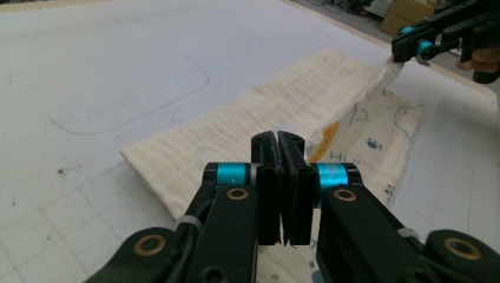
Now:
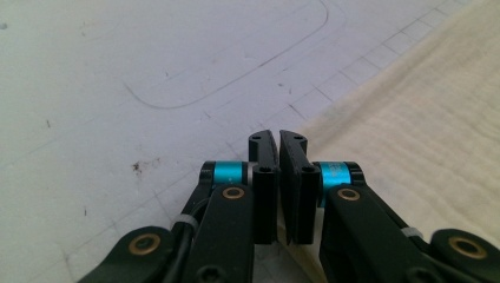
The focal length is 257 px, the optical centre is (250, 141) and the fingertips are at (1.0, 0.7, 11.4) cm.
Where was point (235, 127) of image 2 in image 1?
[140, 145]
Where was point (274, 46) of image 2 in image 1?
[170, 96]
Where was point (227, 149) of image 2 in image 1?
[134, 158]
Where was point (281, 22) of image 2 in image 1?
[175, 82]
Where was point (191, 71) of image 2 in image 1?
[107, 110]
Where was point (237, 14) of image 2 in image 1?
[144, 75]
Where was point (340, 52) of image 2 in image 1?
[214, 101]
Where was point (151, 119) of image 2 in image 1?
[73, 141]
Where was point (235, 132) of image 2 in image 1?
[140, 148]
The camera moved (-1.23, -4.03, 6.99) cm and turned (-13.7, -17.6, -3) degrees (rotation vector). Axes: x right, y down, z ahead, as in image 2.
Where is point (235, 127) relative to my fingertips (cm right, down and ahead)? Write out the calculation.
Match in image 1: (140, 145)
Lens distortion: small
With the camera's turn undone = (140, 145) rotated by (13.7, 17.6, 3) degrees = (225, 81)
Parallax in y = 81 - 127 = -46 px
Pixels from centre = 81 - 141 = -60 px
Depth = (focal length * move down - pixels from centre * move ahead) / parallax = (257 * (-4.03) - (-60) * 6.99) / (-46) = (-1035.71 - (-419.4)) / (-46) = -616.31 / (-46) = 13.4 cm
Right of the camera = (x - centre x) * depth / focal length = (235 - 250) * 13.4 / 257 = -0.8 cm
Down from the camera = (y - centre y) * depth / focal length = (127 - 141) * 13.4 / 257 = -0.7 cm
From the fingertips = (right, down, depth) - fingertips = (-0.8, -0.7, 13.4) - (1.0, 0.7, 11.4) = (-1.8, -1.4, 2.0) cm
Is that point where the fingertips would close? no
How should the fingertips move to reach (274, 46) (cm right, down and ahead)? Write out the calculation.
Match in image 1: (170, 96)
Lens distortion: small
With the camera's turn undone = (170, 96) rotated by (13.7, 17.6, 3) degrees = (253, 30)
Parallax in x = 253 - 274 = -21 px
Pixels from centre = 253 - 250 = 3 px
Depth = (focal length * move right - pixels from centre * move ahead) / parallax = (257 * (-1.23) - 3 * 6.99) / (-21) = (-316.11 - 20.97) / (-21) = -337.08 / (-21) = 16.1 cm
Right of the camera = (x - centre x) * depth / focal length = (274 - 250) * 16.1 / 257 = 1.5 cm
Down from the camera = (y - centre y) * depth / focal length = (46 - 141) * 16.1 / 257 = -6.0 cm
From the fingertips = (right, down, depth) - fingertips = (1.5, -6.0, 16.1) - (1.0, 0.7, 11.4) = (0.5, -6.7, 4.7) cm
Is that point where the fingertips would close? no
